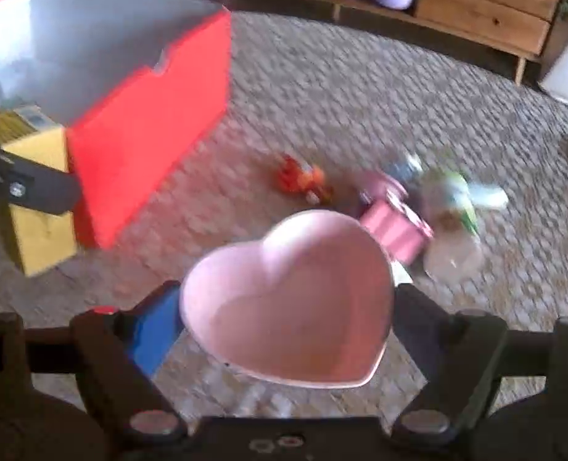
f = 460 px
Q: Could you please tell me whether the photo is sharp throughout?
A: No, the photo is rather soft, with noticeable blur on many of the items on the floor.
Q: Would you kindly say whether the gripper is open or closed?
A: The gripper appears to be open, with its two fingers spread apart on either side of an item.
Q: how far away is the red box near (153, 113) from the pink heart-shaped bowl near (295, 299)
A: 22.1cm
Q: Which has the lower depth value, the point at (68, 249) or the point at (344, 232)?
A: the point at (344, 232)
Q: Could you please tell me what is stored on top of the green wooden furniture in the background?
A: The wooden furniture in the background is actually brown rather than green, and its top is out of view.
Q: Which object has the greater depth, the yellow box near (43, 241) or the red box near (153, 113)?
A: the red box
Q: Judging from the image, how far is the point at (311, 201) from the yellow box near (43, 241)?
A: 21.8cm
